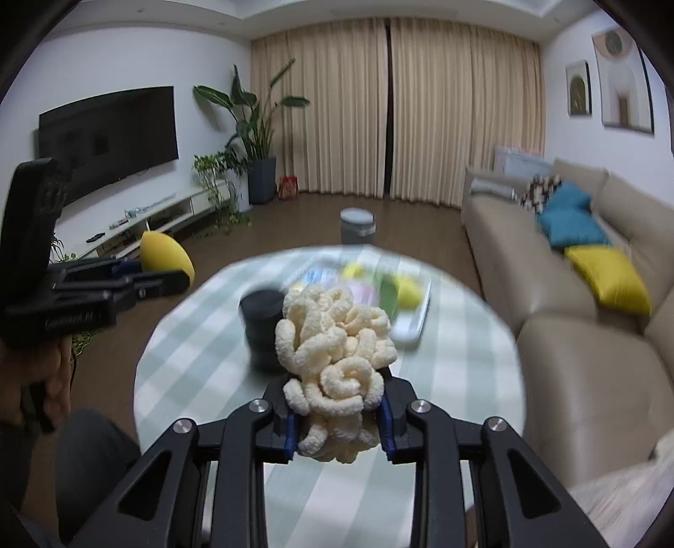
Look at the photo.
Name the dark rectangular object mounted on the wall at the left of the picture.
A flat-screen television.

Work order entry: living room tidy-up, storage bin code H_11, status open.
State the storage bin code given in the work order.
The storage bin code is H_11.

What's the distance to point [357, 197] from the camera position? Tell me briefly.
In camera coordinates, point [357, 197] has a depth of 281.9 cm.

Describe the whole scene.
A gripper holds a bundle of cream-coloured, fluffy loops in front of a round table with a checked cloth in a living room. A hand at the left holds another black gripping device with a yellow object at its tip. Behind the table are a wall-mounted TV, a tall potted plant, closed beige curtains and a leather-like sofa with colourful cushions.

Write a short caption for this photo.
A black gripper holds a fluffy cream bundle over a checked tablecloth in a living room.

